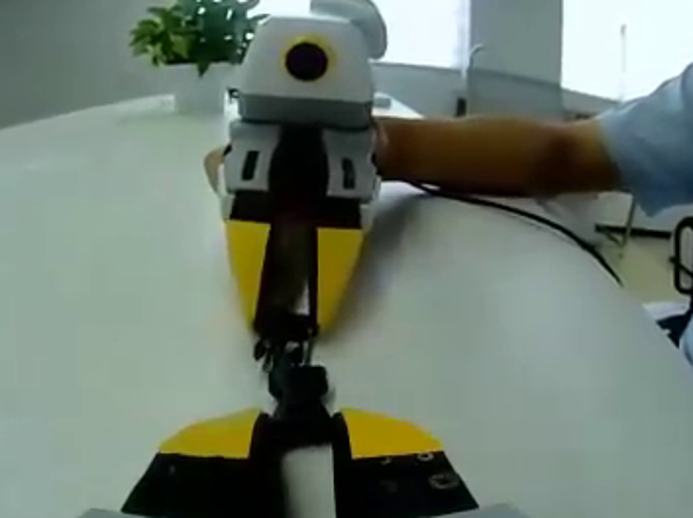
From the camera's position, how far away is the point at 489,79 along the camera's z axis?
1467 mm

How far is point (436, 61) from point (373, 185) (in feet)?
7.673

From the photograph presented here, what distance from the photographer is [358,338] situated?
18.4cm

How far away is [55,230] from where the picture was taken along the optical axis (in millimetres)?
259

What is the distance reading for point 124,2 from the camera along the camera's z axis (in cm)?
193.1

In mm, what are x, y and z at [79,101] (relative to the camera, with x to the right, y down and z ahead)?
(-1726, -1017, 2159)

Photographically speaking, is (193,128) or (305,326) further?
(193,128)

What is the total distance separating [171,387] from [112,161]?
42.7cm

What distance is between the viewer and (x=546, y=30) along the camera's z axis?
201.6 cm

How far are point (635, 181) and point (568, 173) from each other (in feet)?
0.221

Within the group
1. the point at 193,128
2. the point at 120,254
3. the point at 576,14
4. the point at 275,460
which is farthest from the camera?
the point at 576,14

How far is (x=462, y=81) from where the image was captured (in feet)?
7.342

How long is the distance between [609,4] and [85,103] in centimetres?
351.9

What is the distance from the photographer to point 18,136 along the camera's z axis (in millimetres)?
682

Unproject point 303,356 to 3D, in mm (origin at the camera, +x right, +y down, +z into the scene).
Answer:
(-16, 39, 161)

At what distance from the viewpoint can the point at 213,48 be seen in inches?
34.57

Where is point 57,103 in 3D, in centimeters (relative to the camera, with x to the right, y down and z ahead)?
(-191.3, -102.6, 214.4)

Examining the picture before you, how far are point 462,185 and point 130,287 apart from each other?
27.9cm

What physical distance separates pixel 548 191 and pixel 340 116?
245mm

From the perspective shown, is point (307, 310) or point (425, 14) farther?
point (425, 14)

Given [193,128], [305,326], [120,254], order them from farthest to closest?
[193,128] → [120,254] → [305,326]

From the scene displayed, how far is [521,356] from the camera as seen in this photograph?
17.5 cm

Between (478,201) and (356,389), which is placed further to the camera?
(478,201)
